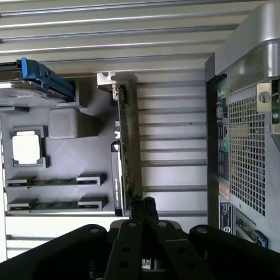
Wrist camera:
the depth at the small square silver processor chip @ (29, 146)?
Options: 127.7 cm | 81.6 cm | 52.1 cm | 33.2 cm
33.2 cm
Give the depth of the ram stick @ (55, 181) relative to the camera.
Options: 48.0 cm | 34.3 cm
34.3 cm
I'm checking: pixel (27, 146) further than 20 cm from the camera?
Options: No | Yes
Yes
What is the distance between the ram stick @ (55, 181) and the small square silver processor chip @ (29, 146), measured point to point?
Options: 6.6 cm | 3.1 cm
6.6 cm
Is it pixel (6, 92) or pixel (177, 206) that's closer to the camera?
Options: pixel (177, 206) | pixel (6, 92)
pixel (6, 92)
